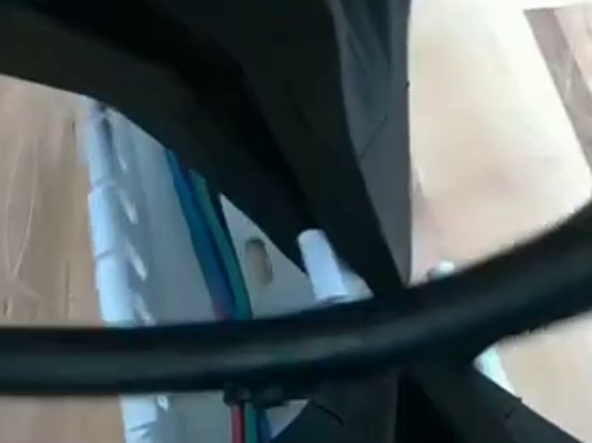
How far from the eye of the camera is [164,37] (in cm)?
9.9

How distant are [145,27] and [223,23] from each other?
14 millimetres

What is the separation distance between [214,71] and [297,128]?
16 millimetres

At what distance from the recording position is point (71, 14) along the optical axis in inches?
3.86

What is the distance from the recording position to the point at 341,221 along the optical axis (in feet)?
0.378

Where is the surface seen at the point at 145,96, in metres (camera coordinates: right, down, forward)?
(-0.025, -0.021, 0.105)

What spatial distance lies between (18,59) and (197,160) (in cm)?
3.4

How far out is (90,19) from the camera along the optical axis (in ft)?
0.326

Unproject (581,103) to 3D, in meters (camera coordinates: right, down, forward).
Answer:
(0.134, -0.055, 0.284)

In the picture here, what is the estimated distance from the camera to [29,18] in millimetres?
98

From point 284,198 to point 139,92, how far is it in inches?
1.24

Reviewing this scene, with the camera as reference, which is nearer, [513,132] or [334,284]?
[334,284]

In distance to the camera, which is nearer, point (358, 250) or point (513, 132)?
point (358, 250)

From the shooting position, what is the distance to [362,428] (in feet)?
0.220

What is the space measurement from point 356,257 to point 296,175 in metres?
0.020

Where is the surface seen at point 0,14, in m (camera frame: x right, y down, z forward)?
(-0.044, -0.031, 0.097)

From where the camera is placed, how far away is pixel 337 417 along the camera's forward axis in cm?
7.0

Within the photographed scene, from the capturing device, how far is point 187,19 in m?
0.092

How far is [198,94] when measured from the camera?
0.102m
